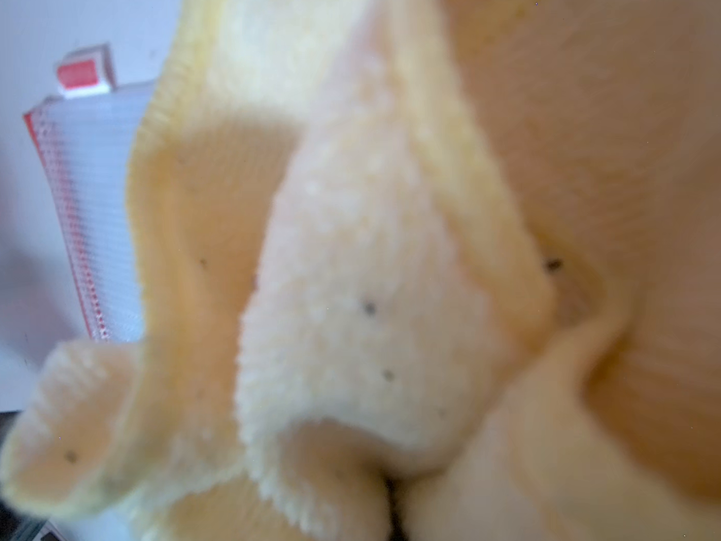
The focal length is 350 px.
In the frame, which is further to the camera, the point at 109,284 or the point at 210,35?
the point at 109,284

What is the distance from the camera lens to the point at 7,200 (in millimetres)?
203

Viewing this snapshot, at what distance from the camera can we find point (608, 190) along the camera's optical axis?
63mm

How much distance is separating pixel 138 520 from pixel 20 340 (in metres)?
0.296

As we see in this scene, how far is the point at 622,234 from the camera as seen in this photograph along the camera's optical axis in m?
0.064

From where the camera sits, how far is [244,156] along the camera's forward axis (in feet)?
0.266

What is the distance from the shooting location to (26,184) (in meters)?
0.184

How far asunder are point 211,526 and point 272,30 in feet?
0.309

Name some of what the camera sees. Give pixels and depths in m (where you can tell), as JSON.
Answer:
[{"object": "bag", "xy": [96, 209], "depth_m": 0.149}, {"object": "cloth", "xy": [362, 289]}]

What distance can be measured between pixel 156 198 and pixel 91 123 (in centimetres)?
8.4

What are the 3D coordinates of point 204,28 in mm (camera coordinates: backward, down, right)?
(-81, -52, -36)

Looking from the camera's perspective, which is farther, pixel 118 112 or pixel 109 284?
pixel 109 284

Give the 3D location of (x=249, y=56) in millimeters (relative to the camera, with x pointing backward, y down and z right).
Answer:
(-77, -44, -25)

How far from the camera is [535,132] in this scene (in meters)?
0.065

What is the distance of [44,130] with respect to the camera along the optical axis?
0.156 metres

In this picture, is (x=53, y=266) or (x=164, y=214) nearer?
(x=164, y=214)

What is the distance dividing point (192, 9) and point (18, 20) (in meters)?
0.127

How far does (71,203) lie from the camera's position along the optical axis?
16.1cm
